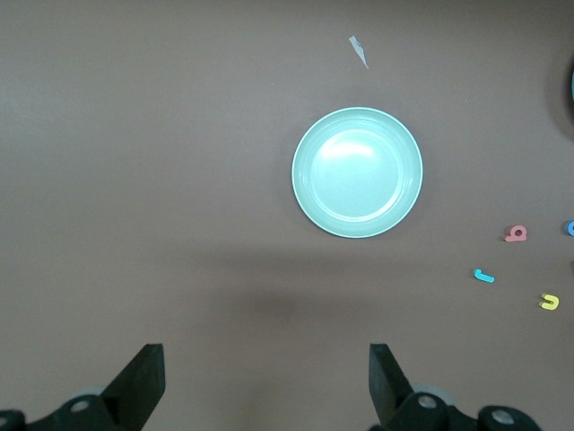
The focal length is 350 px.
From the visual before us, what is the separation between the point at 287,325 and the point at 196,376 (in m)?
0.185

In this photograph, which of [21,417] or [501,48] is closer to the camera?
[21,417]

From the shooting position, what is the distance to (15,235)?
1.926 feet

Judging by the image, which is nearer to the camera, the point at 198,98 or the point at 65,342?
the point at 198,98

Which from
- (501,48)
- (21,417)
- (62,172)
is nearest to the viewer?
(21,417)

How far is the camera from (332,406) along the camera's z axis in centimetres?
59.5

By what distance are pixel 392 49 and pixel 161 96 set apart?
1.204 feet

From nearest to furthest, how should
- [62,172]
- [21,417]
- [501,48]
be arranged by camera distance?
[21,417], [501,48], [62,172]

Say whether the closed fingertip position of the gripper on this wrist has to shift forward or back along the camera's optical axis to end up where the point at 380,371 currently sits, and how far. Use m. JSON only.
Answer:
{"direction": "back", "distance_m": 0.035}

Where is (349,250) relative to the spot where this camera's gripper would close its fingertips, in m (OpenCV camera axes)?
(0.107, -0.011, 0.401)

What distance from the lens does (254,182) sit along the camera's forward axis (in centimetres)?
56.0

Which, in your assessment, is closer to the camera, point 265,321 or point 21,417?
point 21,417

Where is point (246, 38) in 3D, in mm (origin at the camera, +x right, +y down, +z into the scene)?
(-68, -281, 536)

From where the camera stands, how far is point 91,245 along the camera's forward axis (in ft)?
1.914

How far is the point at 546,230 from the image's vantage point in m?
0.548

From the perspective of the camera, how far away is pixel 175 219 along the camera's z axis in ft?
1.877

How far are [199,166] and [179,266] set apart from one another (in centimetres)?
16.9

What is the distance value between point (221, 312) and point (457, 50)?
56.0 centimetres

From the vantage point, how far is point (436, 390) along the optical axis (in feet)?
1.907

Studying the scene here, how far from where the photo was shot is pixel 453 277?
0.562m

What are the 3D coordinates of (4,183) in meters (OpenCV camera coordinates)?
(-0.478, -0.060, 0.578)

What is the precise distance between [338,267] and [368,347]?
147 millimetres

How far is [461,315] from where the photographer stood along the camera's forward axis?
0.569 m

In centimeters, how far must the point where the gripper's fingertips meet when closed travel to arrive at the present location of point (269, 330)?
44.0

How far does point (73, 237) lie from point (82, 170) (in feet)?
0.377

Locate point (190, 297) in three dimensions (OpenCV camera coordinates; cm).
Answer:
(-16.7, 13.2, 58.6)

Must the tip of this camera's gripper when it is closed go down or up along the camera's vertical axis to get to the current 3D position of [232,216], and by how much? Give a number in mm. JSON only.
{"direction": "up", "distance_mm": 66}
